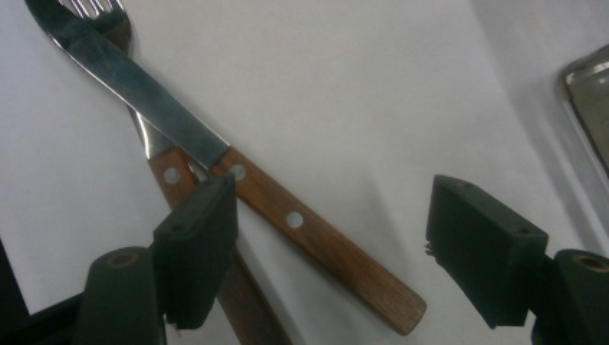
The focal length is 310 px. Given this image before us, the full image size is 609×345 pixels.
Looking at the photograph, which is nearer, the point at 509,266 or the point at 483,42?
the point at 509,266

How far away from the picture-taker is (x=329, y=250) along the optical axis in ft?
0.389

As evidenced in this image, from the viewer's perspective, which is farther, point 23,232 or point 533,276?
point 23,232

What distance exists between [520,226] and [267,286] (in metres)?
0.091

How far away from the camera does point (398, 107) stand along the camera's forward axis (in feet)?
0.445

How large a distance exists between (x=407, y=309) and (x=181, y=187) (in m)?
0.093

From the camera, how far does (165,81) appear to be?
5.11 inches

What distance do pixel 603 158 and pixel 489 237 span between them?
0.111 meters

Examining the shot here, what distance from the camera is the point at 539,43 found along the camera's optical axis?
143 mm

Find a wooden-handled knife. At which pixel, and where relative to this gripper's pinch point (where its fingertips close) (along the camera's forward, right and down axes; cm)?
[287, 216], offset (0.6, -1.5, 1.0)

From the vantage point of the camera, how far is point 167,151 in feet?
0.383

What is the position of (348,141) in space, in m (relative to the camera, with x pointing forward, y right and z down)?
(0.133, 0.019, -0.013)

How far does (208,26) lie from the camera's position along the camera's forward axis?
0.436 feet

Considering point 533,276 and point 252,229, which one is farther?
point 252,229

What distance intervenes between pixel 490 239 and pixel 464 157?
7.4 centimetres

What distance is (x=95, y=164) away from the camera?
125 millimetres

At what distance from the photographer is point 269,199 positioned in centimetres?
11.9

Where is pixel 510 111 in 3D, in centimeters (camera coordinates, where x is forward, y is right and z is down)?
(13.9, 9.2, -2.7)
